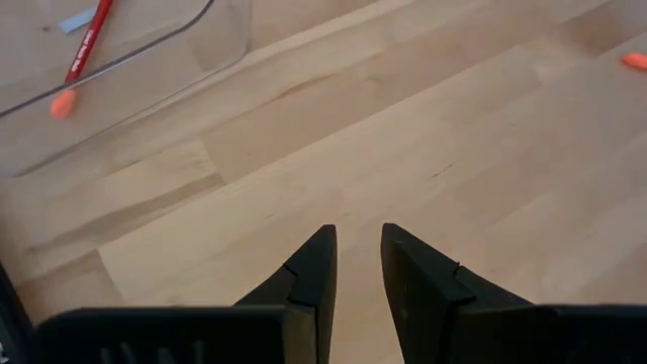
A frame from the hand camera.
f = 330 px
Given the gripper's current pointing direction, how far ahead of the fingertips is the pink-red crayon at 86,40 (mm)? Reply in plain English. The remaining forward travel before the fingers are even with the pink-red crayon at 86,40 is 182 mm.
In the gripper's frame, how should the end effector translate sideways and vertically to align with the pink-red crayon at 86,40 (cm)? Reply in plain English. To center the pink-red crayon at 86,40 on the tool axis, the gripper moves 20.0 cm to the left and 7.5 cm up.
